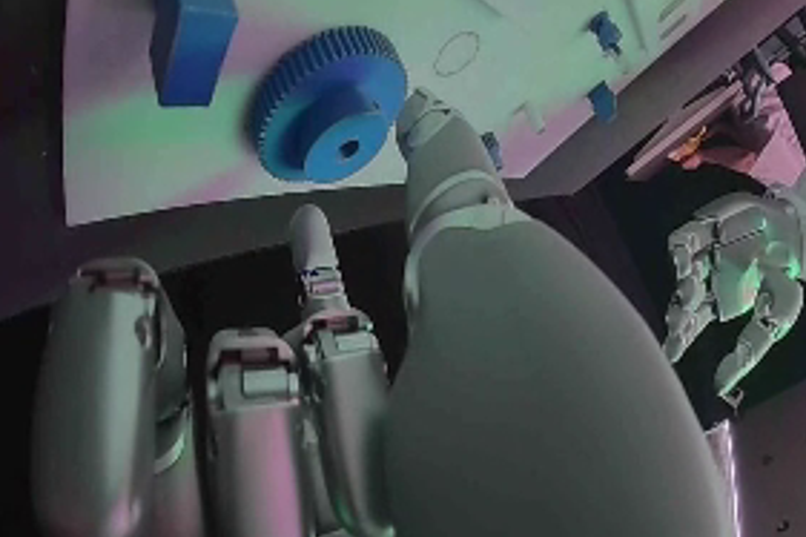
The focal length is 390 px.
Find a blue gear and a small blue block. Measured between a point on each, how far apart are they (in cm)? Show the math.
Blue gear: at (334, 99), depth: about 12.3 cm
Small blue block: at (196, 12), depth: about 6.0 cm
Gap across the image: about 1.7 cm
Depth gap = 12.3 - 6.0 = 6.3 cm
Straight-line distance = sqrt(gap across the image^2 + depth gap^2) = sqrt(1.7^2 + 6.3^2) = 6.5 cm
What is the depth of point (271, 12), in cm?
9.7
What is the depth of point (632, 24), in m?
0.211
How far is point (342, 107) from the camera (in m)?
0.123
